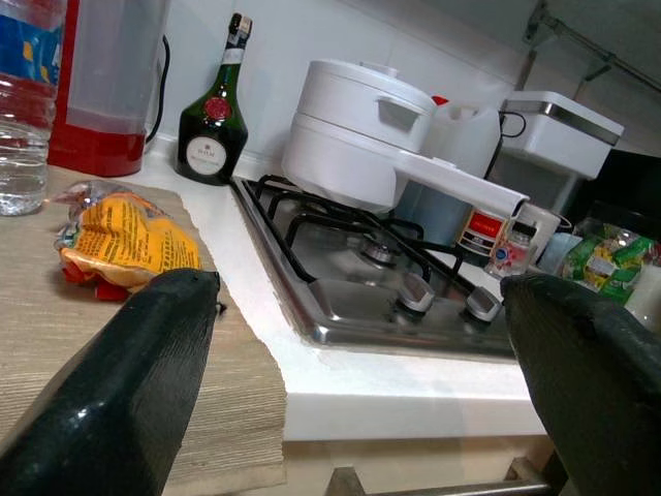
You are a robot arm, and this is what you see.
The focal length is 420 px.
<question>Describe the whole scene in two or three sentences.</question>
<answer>This is a kitchen counter with a built-in gas hob and a white long-handled pot on it. A mat on the left holds a crumpled yellow-orange packet and a clear plastic bottle, with a dark green bottle standing near the wall. More containers and packets are crowded on the right, and two dark gripper fingers show in the foreground.</answer>
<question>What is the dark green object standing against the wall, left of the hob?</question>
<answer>A glass bottle</answer>
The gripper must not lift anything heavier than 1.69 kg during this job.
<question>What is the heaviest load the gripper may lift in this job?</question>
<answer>The gripper may lift at most 1.69 kg.</answer>
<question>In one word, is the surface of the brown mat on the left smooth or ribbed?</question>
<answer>Ribbed</answer>
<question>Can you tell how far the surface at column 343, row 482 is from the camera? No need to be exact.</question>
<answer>approx. 27 cm</answer>
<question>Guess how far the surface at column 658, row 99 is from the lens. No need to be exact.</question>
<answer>approx. 105 cm</answer>
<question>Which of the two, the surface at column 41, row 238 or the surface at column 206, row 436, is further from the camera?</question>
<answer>the surface at column 41, row 238</answer>
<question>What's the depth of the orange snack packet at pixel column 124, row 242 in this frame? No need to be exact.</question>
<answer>approx. 24 cm</answer>
